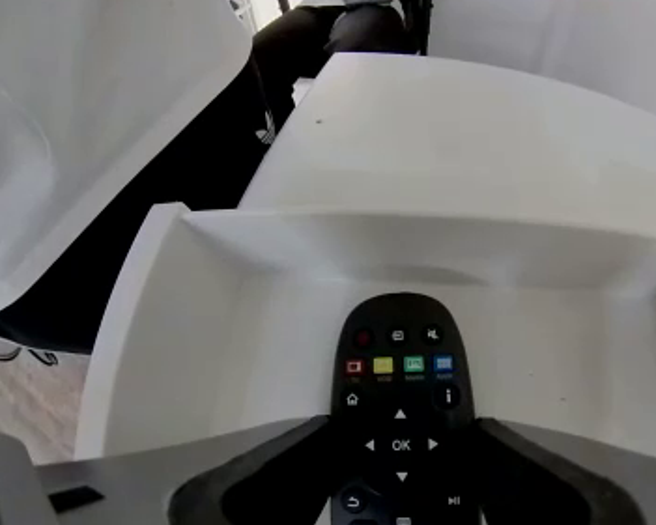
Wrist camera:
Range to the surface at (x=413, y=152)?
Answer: ~0.182 m
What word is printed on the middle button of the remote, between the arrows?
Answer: OK
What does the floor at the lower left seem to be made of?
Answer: The floor seems to be made of wood or a wood-look material.
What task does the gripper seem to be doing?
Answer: Gripping a remote control at a drawer
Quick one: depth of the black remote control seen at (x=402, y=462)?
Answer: ~0.081 m
